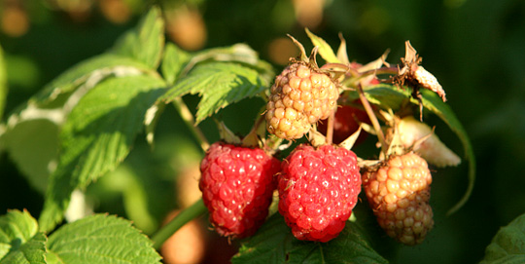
Input: the green leaf at <97, 137> further from lens than the stem at <372, 119>
[1] No
[2] Yes
Output: [2] Yes
Input: What distance is point <300, 119> from the camera at?
[1] 167 millimetres
[2] 306 millimetres
Output: [1] 167 millimetres
Input: Estimate depth: the yellow-green raspberry at <402, 197>.
[1] 102 millimetres
[2] 181 millimetres
Output: [2] 181 millimetres
Input: How far is the raspberry at <318, 191> from me, looking through this camera?
[1] 582 millimetres
[2] 319 millimetres
[3] 174 millimetres
[4] 95 millimetres
Output: [3] 174 millimetres
Input: How far does point <44, 137> lie from the point of view of this shot?
[1] 508 millimetres
[2] 977 millimetres
[3] 1880 millimetres
[4] 264 millimetres
Output: [4] 264 millimetres
Input: Tell me the distance between the camera and point <73, 183>.
[1] 216 millimetres
[2] 118 millimetres
Output: [1] 216 millimetres
Input: Can you measure the green leaf at <97, 137> to the stem at <372, 119>?
[1] 56 millimetres
[2] 83 millimetres
Output: [2] 83 millimetres
Input: Estimate the distance from the camera to point <65, 191>.
[1] 318 millimetres
[2] 216 millimetres
[3] 147 millimetres
Output: [2] 216 millimetres
